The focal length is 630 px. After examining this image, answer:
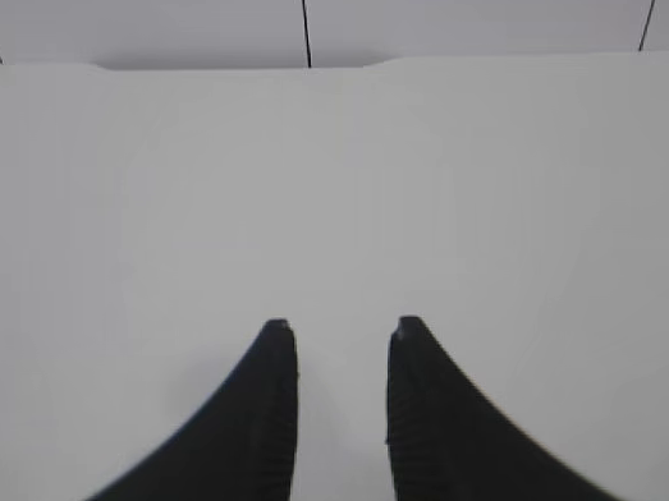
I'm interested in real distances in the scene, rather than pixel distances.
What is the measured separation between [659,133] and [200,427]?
607 mm

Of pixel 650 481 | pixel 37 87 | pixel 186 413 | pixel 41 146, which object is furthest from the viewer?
pixel 37 87

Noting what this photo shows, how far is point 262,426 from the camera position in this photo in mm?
83

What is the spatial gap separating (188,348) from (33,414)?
0.342 ft

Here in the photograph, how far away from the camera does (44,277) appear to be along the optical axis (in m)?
0.52

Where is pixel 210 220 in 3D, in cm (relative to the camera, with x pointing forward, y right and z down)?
(54.9, -10.8, -2.6)

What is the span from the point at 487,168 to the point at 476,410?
0.51 m

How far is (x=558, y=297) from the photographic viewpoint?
45.2cm

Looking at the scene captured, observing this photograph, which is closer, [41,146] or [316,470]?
[316,470]

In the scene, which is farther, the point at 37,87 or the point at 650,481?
the point at 37,87

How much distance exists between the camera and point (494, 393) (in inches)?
15.84

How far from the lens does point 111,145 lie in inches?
25.60

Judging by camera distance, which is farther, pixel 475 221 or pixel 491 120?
pixel 491 120

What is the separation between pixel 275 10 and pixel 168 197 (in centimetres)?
24.9

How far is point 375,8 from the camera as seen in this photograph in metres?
0.66

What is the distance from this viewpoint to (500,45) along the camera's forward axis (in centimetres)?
68.6

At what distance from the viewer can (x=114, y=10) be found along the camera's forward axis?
0.69 m

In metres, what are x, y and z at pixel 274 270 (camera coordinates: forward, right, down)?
(0.498, -0.047, 0.015)

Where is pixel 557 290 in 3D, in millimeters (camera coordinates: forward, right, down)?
(456, 161, 29)

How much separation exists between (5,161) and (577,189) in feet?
1.82

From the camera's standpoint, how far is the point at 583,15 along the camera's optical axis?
0.65 meters

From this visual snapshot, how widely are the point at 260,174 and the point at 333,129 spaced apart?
97 mm

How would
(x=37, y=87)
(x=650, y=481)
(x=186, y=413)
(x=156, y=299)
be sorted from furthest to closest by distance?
(x=37, y=87) → (x=156, y=299) → (x=186, y=413) → (x=650, y=481)
